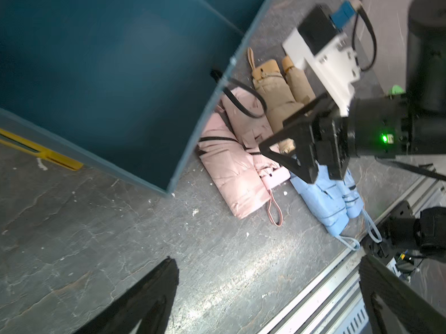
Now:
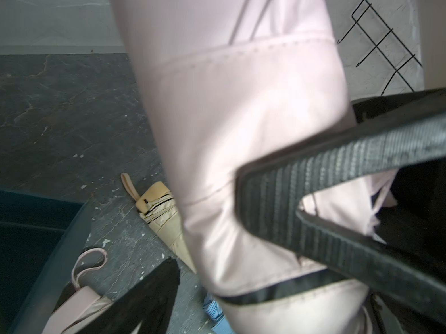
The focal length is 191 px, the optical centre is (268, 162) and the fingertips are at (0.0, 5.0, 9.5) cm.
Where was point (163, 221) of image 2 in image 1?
[269, 89]
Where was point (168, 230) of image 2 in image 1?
[271, 97]
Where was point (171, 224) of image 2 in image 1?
[276, 93]
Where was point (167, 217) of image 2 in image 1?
[272, 87]
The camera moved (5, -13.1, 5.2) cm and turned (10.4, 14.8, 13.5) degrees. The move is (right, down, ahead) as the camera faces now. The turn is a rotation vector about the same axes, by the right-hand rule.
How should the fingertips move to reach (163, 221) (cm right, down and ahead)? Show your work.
Match in image 1: (269, 89)
Lens distortion: small, but non-square pixels can throw off triangulation
Depth ≈ 30.0 cm
Right of the camera ≈ -16.5 cm
Down from the camera ≈ 8.7 cm
From the fingertips = (right, down, depth) − fingertips = (-16.5, 8.7, 30.0) − (0.0, 5.0, 9.5) = (-16.5, 3.7, 20.5) cm
Is that point where the fingertips would close? no
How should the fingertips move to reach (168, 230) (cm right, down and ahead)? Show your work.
Match in image 1: (271, 97)
Lens distortion: small, but non-square pixels can throw off triangulation
Depth ≈ 29.9 cm
Right of the camera ≈ -15.8 cm
Down from the camera ≈ 10.0 cm
From the fingertips = (right, down, depth) − fingertips = (-15.8, 10.0, 29.9) − (0.0, 5.0, 9.5) = (-15.8, 5.0, 20.4) cm
Is that point where the fingertips would close? no
